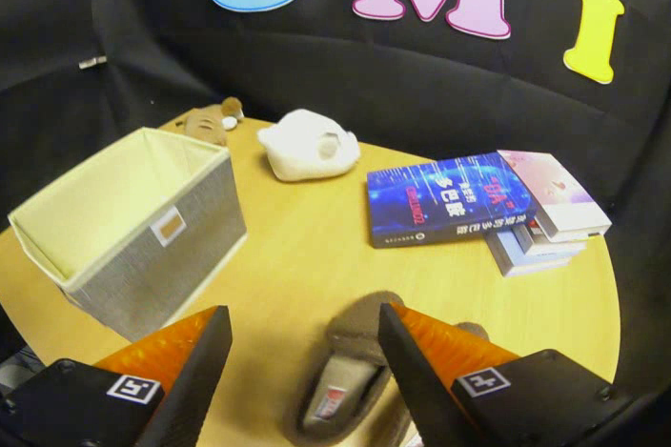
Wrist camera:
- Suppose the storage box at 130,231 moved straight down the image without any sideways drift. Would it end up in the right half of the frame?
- no
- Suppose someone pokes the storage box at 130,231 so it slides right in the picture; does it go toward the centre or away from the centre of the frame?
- toward the centre
